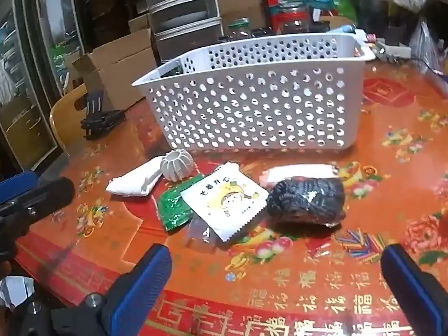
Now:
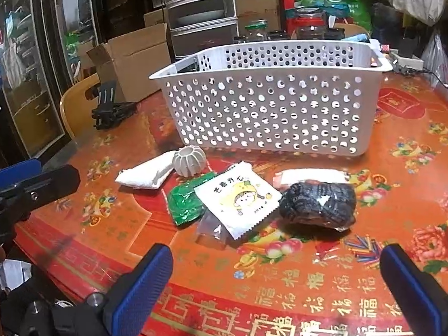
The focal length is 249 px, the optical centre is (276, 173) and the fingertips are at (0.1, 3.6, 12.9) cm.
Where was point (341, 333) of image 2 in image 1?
[336, 331]
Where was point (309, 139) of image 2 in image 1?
[295, 135]
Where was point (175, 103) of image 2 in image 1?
[159, 108]
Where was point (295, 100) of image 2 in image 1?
[278, 96]
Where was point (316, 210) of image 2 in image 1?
[303, 207]
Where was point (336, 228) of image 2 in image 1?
[325, 224]
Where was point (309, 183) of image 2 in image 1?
[295, 180]
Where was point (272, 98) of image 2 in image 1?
[255, 95]
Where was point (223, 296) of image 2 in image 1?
[215, 300]
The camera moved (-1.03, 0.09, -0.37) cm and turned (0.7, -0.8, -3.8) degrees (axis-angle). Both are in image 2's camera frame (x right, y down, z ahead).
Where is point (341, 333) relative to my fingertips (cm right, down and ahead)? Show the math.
In image 1: (336, 331)
Lens distortion: too large to triangulate
Estimated depth: about 15.1 cm
Right of the camera: about 4.8 cm
Down from the camera: about 11.7 cm
Offset = (right, down, depth) - fingertips = (4.8, 11.7, 15.1) - (0.1, 3.6, 12.9) = (4.7, 8.1, 2.2) cm
If I closed now, would that point be between the fingertips? no
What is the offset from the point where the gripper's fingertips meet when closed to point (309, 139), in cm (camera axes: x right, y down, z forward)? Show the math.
In image 1: (295, 135)
Lens distortion: small
With the camera's turn undone = (295, 135) rotated by (-0.7, 0.8, 3.8) degrees = (301, 140)
Parallax in x = 301 - 309 = -8 px, too small to triangulate
Estimated depth: about 29.5 cm
Right of the camera = (x - centre x) * depth / focal length = (309 - 276) * 29.5 / 249 = 3.9 cm
Down from the camera = (y - centre y) * depth / focal length = (139 - 173) * 29.5 / 249 = -4.0 cm
Offset = (right, down, depth) - fingertips = (3.9, -4.0, 29.5) - (0.1, 3.6, 12.9) = (3.8, -7.6, 16.6) cm
If I closed now, would that point be between the fingertips? no
